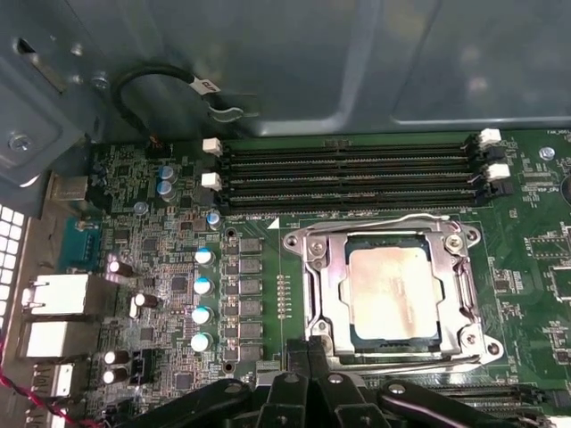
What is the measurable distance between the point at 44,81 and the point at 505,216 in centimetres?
22.0

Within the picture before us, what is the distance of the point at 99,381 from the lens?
165mm

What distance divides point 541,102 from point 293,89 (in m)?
0.13

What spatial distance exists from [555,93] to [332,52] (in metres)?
0.12

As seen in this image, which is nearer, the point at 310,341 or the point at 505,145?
the point at 310,341

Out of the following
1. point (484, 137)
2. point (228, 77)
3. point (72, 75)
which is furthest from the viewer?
point (484, 137)

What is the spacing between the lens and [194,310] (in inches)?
6.60

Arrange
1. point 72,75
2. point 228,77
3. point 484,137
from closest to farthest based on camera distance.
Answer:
point 72,75
point 228,77
point 484,137

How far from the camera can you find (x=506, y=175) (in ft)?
0.58

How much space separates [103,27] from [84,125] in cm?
4.3

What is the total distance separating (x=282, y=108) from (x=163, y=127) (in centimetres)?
6.5

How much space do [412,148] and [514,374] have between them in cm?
12.3

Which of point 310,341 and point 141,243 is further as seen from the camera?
point 141,243

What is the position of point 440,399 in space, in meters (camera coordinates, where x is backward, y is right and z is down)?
(-0.099, 0.044, 0.052)

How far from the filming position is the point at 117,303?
0.580 ft

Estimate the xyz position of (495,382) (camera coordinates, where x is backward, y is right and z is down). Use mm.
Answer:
(-162, 98, 77)

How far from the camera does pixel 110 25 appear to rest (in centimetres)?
13.1

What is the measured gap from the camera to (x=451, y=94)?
17.6cm

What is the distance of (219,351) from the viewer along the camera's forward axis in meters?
0.17

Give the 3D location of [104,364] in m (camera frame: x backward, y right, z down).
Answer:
(-0.167, -0.085, 0.070)

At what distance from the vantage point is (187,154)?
0.20m

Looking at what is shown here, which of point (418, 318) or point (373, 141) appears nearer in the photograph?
point (418, 318)

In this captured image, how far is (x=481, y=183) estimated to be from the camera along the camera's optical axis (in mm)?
184
